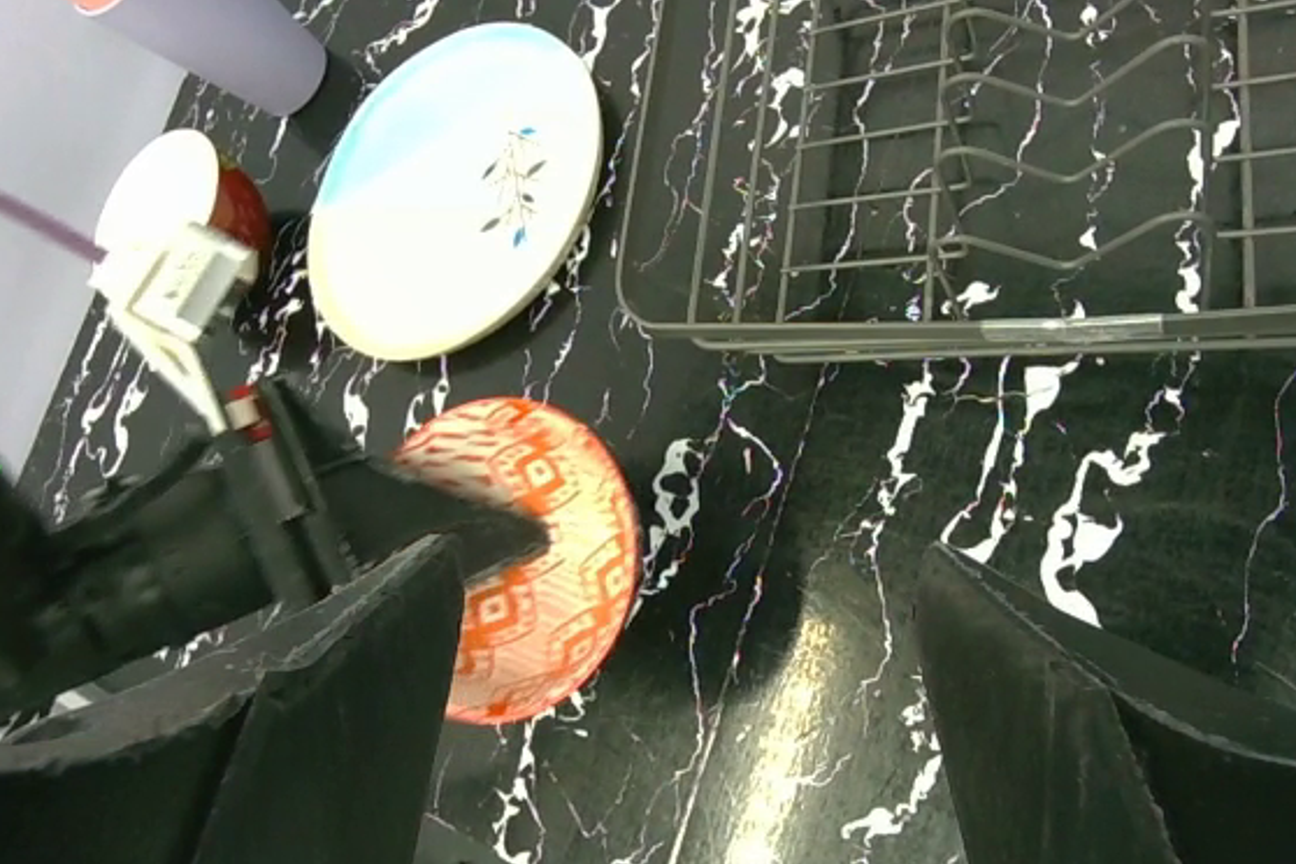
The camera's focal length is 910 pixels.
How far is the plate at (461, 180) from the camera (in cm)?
51.2
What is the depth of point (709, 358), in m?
0.421
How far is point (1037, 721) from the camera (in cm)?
9.6
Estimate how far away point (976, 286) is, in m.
0.373
